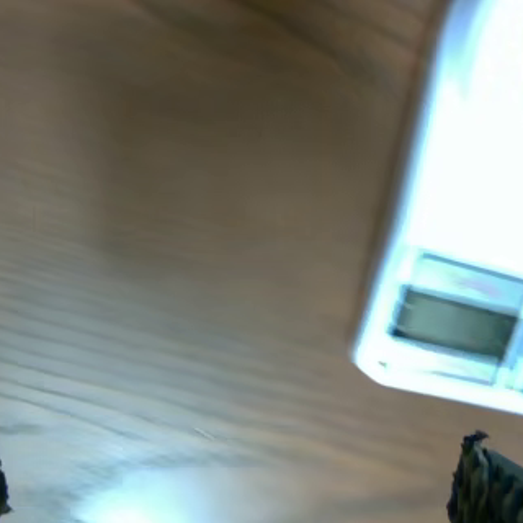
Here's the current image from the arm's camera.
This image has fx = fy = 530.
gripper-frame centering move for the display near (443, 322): Right: 4 inches and down: 2 inches.
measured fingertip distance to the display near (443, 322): 7 inches.
